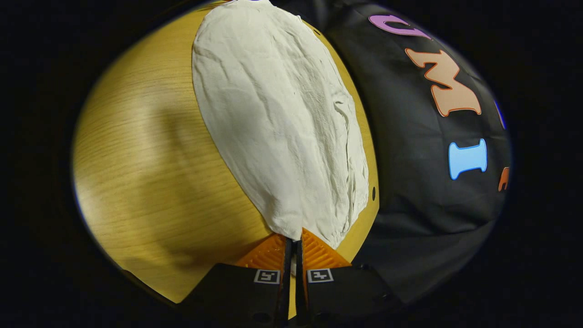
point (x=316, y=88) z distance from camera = 16 cm
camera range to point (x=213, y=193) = 9 cm
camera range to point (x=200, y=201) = 8 cm
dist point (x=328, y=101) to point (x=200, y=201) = 18 cm
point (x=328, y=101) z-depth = 16 cm
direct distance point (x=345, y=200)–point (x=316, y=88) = 17 cm
